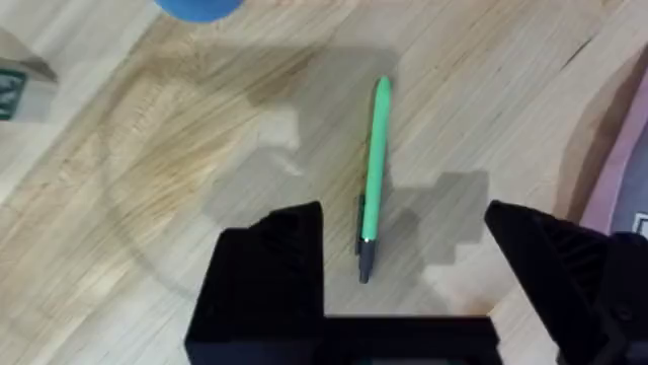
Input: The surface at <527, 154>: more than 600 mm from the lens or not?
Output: Nope
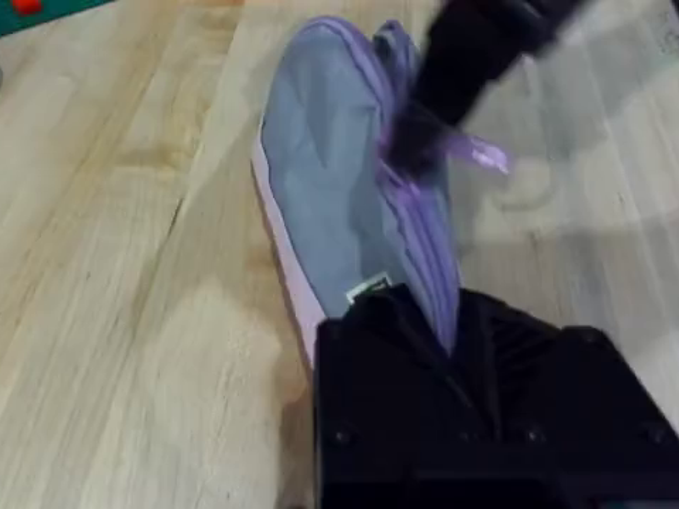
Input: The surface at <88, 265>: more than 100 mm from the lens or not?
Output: Yep
